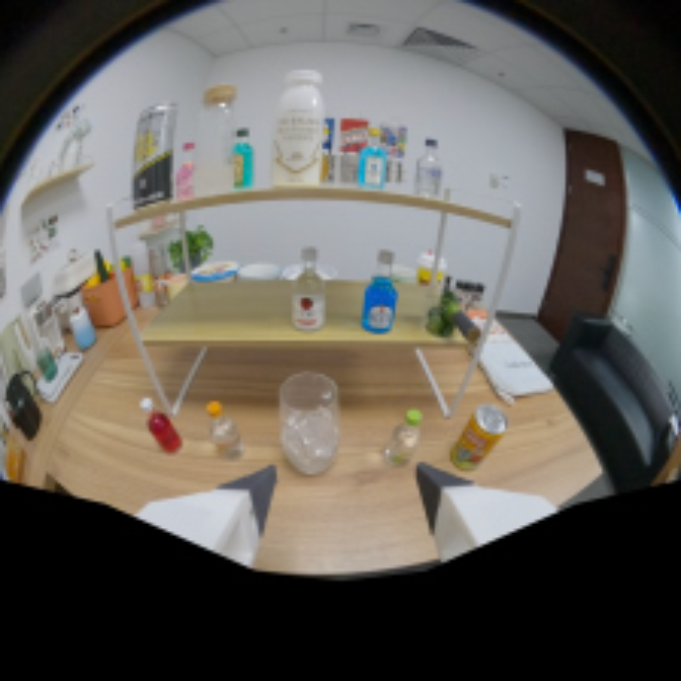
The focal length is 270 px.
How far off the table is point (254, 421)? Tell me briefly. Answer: Relative to the table, the height of point (254, 421) is 0.000 m.
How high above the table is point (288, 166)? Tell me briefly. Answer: Measured up from the table, point (288, 166) is at 0.351 m.
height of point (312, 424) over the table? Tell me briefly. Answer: Measured up from the table, point (312, 424) is at 0.117 m.
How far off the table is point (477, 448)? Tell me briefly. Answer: Relative to the table, the height of point (477, 448) is 0.058 m.
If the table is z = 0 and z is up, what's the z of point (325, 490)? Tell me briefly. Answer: Point (325, 490) is 0.000 m above the table.
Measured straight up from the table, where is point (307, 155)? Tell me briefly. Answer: Measured up from the table, point (307, 155) is at 0.362 m.
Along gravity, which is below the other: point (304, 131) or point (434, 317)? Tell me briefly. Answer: The one that's lower is point (434, 317).
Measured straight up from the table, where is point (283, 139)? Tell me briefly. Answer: Measured up from the table, point (283, 139) is at 0.381 m.
